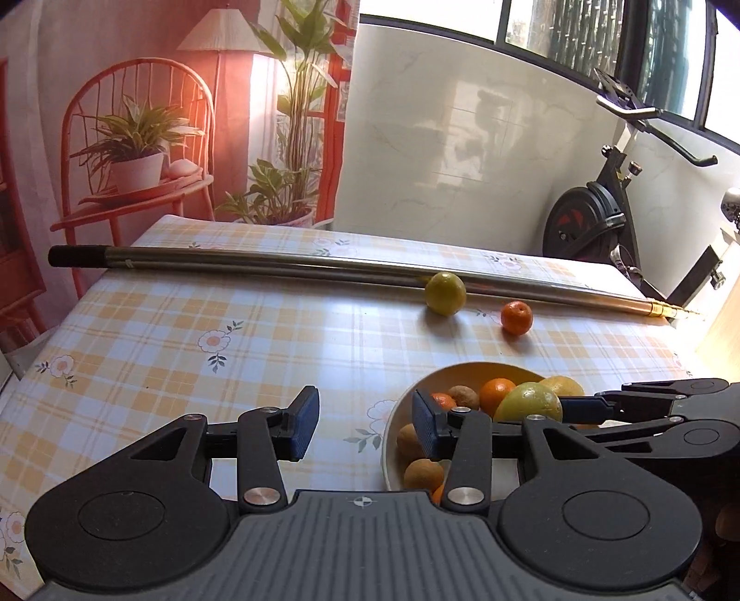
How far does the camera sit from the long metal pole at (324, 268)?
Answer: 399 millimeters.
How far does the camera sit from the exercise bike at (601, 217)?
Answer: 1042 millimeters.
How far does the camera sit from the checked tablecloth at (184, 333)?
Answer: 307 millimeters.
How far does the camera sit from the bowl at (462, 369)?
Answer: 284 millimeters.
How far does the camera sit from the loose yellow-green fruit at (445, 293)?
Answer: 367 millimeters.
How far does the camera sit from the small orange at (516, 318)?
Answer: 360 millimeters.
